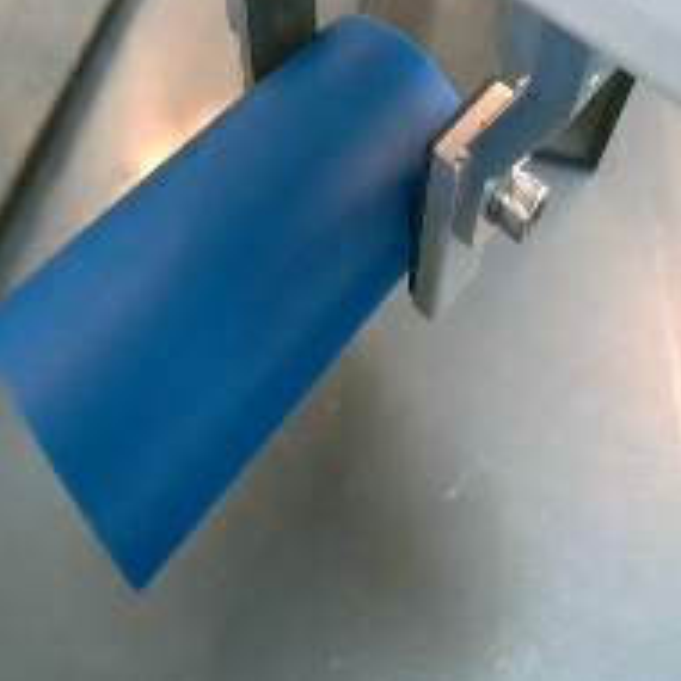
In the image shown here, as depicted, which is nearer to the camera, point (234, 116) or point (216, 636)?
point (234, 116)

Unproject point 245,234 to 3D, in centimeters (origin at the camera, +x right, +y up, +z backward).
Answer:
(-2.0, 1.7, -11.7)

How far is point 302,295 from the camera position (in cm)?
12.2

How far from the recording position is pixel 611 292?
211 mm

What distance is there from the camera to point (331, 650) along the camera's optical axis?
15.7 centimetres

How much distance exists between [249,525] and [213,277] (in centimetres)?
7.6

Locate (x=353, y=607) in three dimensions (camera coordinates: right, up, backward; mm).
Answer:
(4, -57, -162)

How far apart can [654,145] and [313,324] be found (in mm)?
198

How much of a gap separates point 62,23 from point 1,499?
15.3cm

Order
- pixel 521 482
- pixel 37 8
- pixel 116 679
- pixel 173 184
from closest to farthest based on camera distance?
pixel 173 184
pixel 116 679
pixel 521 482
pixel 37 8

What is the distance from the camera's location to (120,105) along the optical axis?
0.238 metres

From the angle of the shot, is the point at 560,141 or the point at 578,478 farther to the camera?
the point at 560,141

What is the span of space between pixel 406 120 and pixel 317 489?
0.088 meters

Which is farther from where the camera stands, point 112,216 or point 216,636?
point 216,636

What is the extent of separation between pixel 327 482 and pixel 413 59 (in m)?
0.097

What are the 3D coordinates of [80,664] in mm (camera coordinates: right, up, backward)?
(-70, -66, -152)

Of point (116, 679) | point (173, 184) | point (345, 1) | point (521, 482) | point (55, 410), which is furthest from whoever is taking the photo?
point (345, 1)

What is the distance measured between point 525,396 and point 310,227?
0.340 feet

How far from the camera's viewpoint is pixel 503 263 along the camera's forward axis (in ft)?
0.703

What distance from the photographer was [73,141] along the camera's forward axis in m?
0.229

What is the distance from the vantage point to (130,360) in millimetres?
106

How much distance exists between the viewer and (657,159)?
24.2cm

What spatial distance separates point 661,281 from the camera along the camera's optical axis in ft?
0.704
